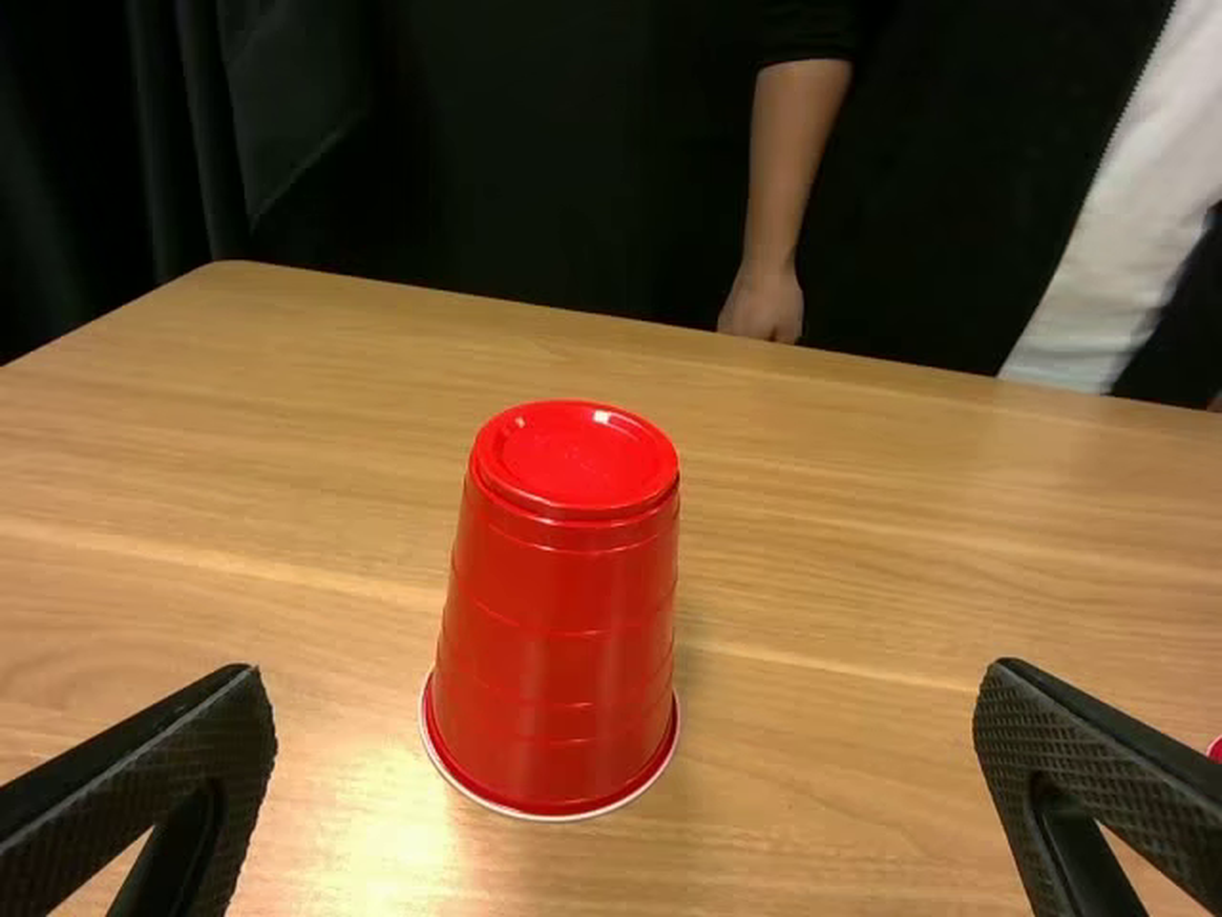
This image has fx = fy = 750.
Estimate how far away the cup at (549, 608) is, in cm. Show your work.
Real size ≈ 13.6 cm
Edges: (548, 818), (551, 402)
Apparent size = √((551 - 548)² + (818 - 402)²) = 416 px
Depth = focal length · real size / apparent size = 750 · 13.6 / 416 = 24.5 cm
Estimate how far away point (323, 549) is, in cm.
34.0
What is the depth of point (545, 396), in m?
0.490
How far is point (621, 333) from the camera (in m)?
0.594
